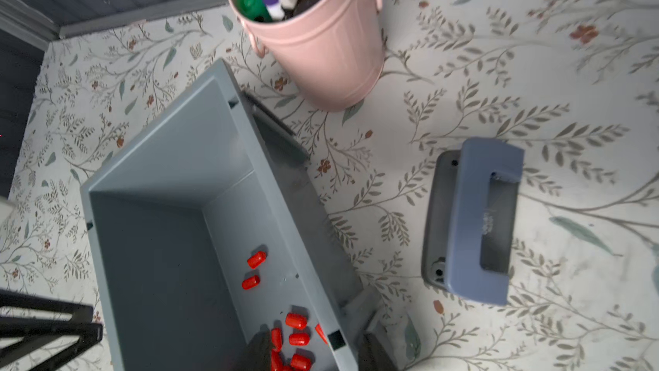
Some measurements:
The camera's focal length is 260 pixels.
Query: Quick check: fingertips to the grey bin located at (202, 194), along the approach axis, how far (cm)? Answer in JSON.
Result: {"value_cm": 18.6}
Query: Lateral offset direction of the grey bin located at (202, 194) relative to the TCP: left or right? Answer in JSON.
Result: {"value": "left"}
